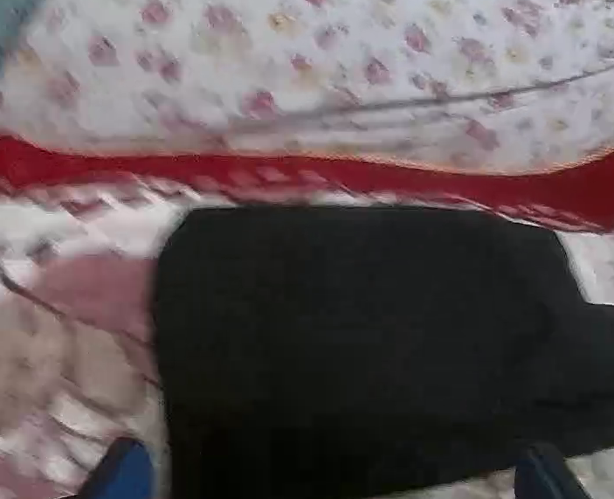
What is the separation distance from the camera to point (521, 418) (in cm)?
18.8

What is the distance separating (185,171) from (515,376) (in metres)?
0.310

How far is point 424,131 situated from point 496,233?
298mm

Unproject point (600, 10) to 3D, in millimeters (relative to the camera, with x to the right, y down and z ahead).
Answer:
(374, -326, 580)

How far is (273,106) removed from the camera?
48.9 centimetres

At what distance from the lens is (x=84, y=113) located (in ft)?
1.487

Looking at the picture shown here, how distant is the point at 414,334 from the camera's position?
0.202 m

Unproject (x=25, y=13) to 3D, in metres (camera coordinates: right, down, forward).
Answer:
(-0.258, -0.224, 0.415)

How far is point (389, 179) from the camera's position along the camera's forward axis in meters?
0.477

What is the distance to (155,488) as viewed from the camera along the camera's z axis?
0.590 feet

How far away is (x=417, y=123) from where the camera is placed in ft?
1.720

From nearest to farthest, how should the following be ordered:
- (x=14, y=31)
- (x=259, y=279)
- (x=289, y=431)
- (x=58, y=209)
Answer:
(x=289, y=431)
(x=259, y=279)
(x=58, y=209)
(x=14, y=31)

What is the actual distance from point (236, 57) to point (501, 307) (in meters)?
0.361

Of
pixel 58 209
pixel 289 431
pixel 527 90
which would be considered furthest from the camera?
pixel 527 90

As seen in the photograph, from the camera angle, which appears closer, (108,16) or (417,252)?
(417,252)

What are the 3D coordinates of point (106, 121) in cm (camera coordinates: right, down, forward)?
(-18.3, -12.0, 46.0)

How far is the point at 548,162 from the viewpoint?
0.569 metres

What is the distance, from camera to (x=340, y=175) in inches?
17.96

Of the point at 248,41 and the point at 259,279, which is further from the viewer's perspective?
the point at 248,41

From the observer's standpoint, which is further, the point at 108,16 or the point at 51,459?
the point at 108,16

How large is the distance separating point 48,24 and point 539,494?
1.695 ft

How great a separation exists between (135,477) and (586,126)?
62.4cm

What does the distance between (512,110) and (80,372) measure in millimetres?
502
